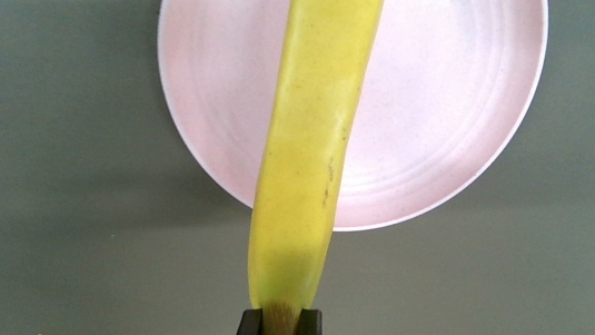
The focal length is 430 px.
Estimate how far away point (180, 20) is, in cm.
21.2
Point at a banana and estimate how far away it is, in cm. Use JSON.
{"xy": [319, 90], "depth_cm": 16.1}
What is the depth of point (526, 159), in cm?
27.6
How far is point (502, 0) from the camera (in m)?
0.214
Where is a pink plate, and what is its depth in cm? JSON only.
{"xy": [453, 80], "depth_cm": 23.9}
